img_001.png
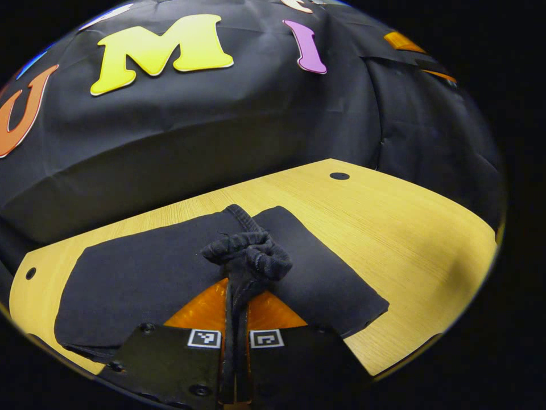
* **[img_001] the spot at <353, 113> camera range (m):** 0.524
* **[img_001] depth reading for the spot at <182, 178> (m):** 0.353
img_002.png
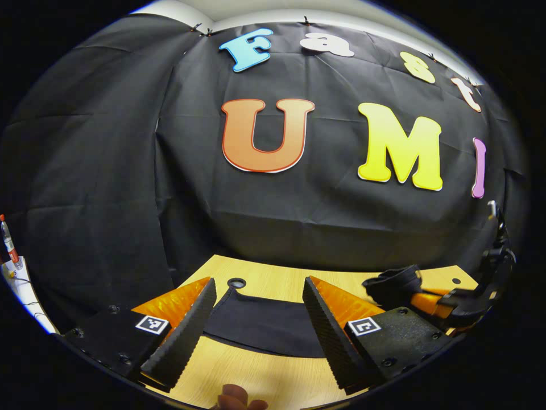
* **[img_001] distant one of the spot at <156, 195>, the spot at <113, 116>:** spot at <156, 195>
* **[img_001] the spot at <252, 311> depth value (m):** 0.096
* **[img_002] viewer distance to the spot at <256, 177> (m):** 0.549
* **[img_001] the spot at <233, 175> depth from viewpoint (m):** 0.421
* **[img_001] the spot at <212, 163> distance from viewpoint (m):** 0.377
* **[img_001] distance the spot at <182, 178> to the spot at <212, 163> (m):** 0.077
